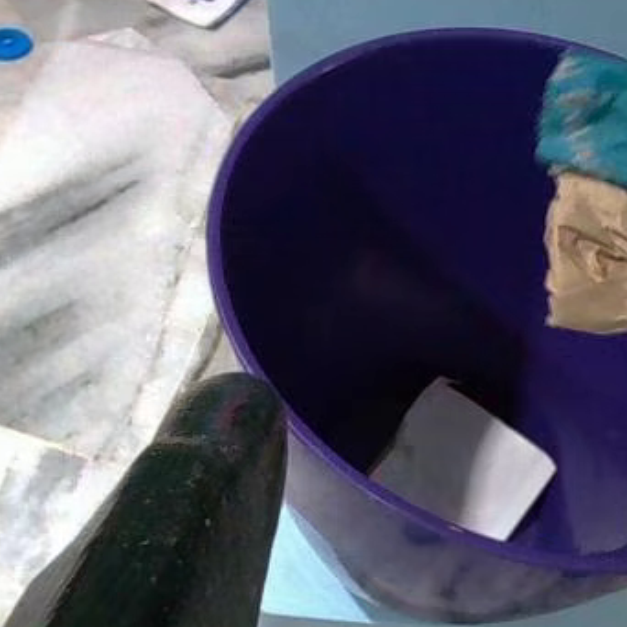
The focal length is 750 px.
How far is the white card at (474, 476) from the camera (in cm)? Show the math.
Physical size ~ 11.5 cm
Opposite edges: (402, 425), (527, 513)
Size in pixels = sqrt((527 - 402)**2 + (513 - 425)**2) = 153 px
Distance = focal length * physical size / size in pixels = 750 * 11.5 / 153 = 56.4 cm
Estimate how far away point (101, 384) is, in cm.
88.0
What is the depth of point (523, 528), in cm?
55.4
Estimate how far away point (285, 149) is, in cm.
35.1
